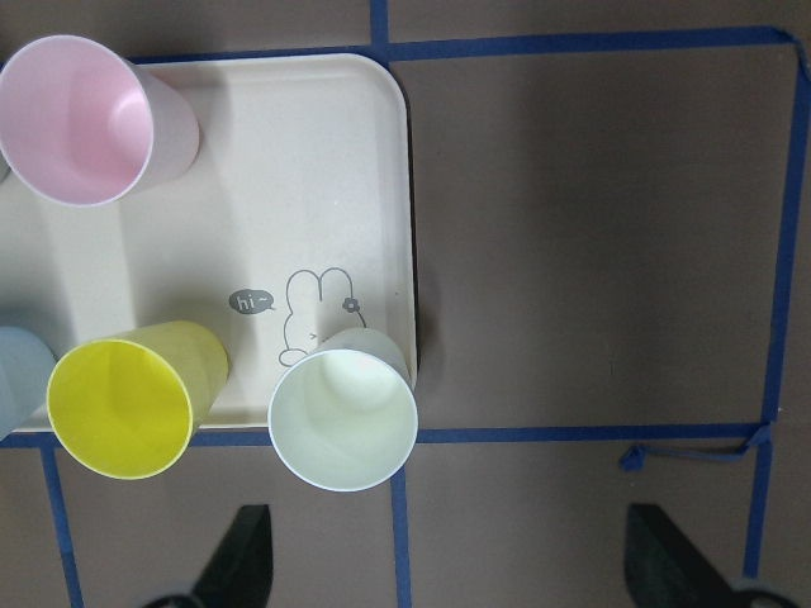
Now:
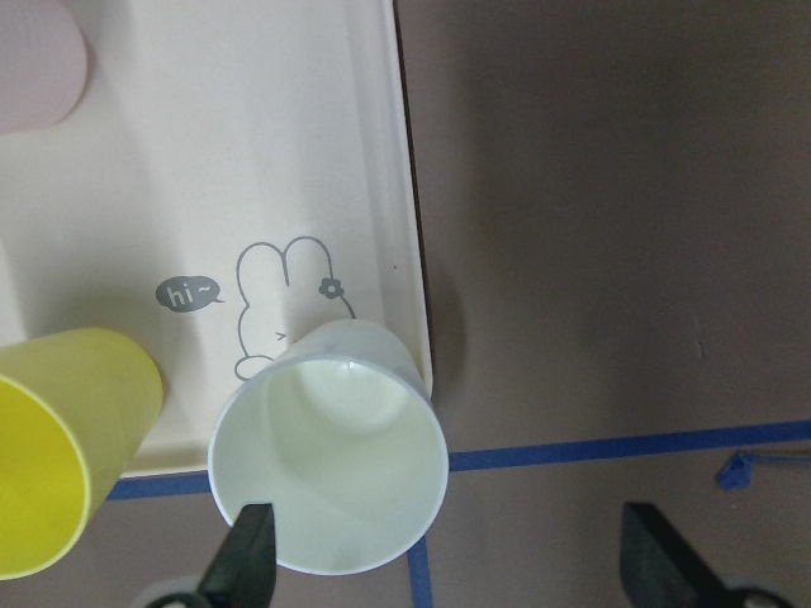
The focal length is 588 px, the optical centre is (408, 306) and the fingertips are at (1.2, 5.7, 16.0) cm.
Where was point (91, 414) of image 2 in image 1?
[194, 378]
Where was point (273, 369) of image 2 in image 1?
[308, 359]
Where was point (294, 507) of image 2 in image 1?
[316, 450]
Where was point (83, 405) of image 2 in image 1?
[189, 372]
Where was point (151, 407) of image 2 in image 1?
[222, 379]
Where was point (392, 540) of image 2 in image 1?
[378, 474]
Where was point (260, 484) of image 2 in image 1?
[296, 434]
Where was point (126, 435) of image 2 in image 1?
[209, 395]
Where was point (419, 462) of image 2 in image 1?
[402, 427]
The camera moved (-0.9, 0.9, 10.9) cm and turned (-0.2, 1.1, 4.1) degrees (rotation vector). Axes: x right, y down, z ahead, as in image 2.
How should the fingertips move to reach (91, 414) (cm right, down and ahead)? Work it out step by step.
In image 1: (194, 378)
Lens distortion: small
With the camera's turn undone = (194, 378) rotated by (0.2, -1.1, -4.1) degrees = (187, 392)
Parallax in x = 187 - 91 = 96 px
Pixels from centre = 187 - 408 = -221 px
Depth = (focal length * move right - pixels from centre * move ahead) / parallax = (588 * (-0.9) - (-221) * 10.9) / 96 = (-529.2 - (-2408.9)) / 96 = 1879.7 / 96 = 19.6 cm
Right of the camera = (x - centre x) * depth / focal length = (91 - 408) * 19.6 / 588 = -10.6 cm
Down from the camera = (y - centre y) * depth / focal length = (414 - 306) * 19.6 / 588 = 3.6 cm
Offset = (right, down, depth) - fingertips = (-10.6, 3.6, 19.6) - (1.2, 5.7, 16.0) = (-11.8, -2.1, 3.6) cm
Would the fingertips close on that exact spot? no
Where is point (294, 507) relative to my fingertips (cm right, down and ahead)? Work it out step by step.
In image 1: (316, 450)
Lens distortion: small
With the camera's turn undone = (316, 450) rotated by (0.2, -1.1, -4.1) degrees = (315, 455)
Parallax in y = 455 - 507 = -52 px
Pixels from centre = 455 - 306 = 149 px
Depth = (focal length * move down - pixels from centre * move ahead) / parallax = (588 * 0.9 - 149 * 10.9) / (-52) = (529.2 - 1624.1) / (-52) = -1094.9 / (-52) = 21.1 cm
Right of the camera = (x - centre x) * depth / focal length = (294 - 408) * 21.1 / 588 = -4.1 cm
Down from the camera = (y - centre y) * depth / focal length = (507 - 306) * 21.1 / 588 = 7.2 cm
Offset = (right, down, depth) - fingertips = (-4.1, 7.2, 21.1) - (1.2, 5.7, 16.0) = (-5.3, 1.5, 5.1) cm
Would the fingertips close on that exact spot? no
